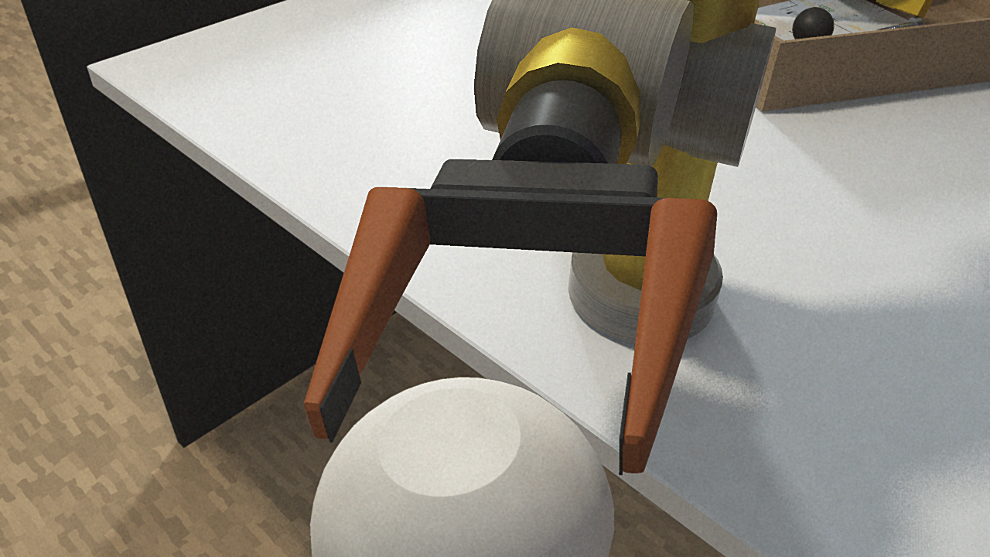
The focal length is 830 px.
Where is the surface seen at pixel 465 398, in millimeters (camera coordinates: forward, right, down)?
(230, -8, 33)

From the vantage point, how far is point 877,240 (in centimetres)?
70.2

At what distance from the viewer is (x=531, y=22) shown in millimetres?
405

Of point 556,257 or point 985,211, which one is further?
point 985,211

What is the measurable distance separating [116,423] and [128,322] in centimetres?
26.0

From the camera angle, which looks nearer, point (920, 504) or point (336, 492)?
point (336, 492)

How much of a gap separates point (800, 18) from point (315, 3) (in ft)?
1.880

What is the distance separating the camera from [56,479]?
53.71 inches

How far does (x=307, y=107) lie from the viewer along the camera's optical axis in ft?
2.754

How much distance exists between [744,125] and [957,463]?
0.855 ft

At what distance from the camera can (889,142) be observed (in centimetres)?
82.2

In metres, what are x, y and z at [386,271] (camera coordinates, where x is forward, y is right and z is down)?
(0.293, -0.038, -0.002)

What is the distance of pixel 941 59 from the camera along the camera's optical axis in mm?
880

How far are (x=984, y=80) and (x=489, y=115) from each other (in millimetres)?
741

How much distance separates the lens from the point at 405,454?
0.215 m

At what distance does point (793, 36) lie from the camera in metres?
0.934

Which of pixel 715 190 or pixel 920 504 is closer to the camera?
pixel 920 504
